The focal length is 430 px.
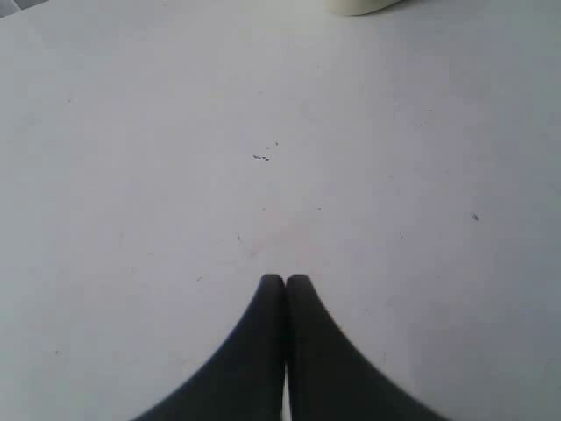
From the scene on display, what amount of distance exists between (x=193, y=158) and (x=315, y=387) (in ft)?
0.908

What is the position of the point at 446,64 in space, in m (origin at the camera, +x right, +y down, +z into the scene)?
(0.126, -0.095, 0.326)

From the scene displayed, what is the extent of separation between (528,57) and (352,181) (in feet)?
0.521

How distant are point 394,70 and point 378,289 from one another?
0.189m

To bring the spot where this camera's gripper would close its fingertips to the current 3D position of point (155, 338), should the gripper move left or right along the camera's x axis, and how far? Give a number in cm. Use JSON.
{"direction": "left", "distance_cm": 6.9}

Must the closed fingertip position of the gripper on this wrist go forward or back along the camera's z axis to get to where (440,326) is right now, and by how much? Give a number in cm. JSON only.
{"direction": "forward", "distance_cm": 8.1}

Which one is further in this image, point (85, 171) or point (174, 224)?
point (85, 171)

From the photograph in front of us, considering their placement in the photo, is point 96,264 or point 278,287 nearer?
point 278,287

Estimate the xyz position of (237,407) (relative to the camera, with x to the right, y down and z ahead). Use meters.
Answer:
(-0.006, 0.030, 0.061)

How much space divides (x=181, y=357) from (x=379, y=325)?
0.102m

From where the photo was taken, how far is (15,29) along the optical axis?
600 millimetres

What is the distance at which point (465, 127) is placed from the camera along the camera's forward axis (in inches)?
11.00

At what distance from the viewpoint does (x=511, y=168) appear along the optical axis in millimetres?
249

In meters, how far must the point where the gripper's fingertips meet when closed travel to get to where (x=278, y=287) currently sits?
0.016

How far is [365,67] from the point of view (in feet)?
1.146

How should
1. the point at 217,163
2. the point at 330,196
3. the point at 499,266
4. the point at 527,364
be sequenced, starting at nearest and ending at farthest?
1. the point at 527,364
2. the point at 499,266
3. the point at 330,196
4. the point at 217,163

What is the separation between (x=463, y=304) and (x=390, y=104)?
0.159 metres

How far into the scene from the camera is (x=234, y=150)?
323mm

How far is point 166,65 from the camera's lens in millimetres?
431

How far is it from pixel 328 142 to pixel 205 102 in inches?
5.07

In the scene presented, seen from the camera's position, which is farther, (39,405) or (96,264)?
(96,264)

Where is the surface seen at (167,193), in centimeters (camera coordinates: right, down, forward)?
(-8.0, 0.2, 31.1)

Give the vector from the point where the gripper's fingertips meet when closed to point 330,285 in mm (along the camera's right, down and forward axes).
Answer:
(25, 18, 110)

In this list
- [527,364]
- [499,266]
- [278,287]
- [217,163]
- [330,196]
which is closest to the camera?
[278,287]

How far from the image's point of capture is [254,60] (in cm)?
39.9

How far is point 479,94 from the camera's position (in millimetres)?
296

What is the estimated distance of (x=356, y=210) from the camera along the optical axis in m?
0.258
